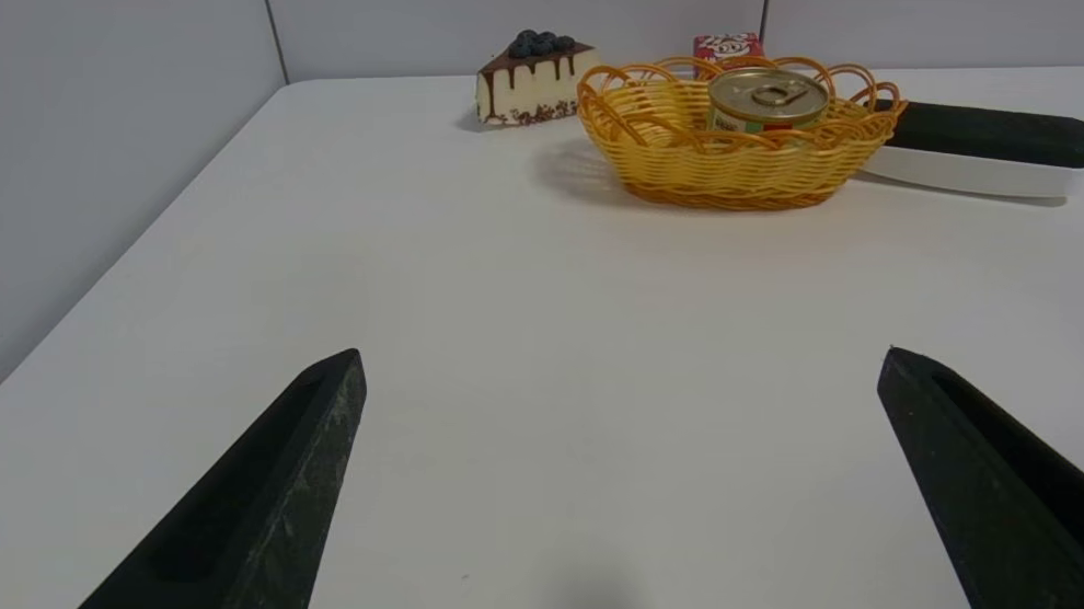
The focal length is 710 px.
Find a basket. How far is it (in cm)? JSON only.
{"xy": [780, 169], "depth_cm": 37.0}
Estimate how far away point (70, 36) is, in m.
0.357
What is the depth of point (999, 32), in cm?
57.9
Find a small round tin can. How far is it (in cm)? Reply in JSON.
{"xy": [761, 98], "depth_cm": 38.7}
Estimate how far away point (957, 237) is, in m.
0.382
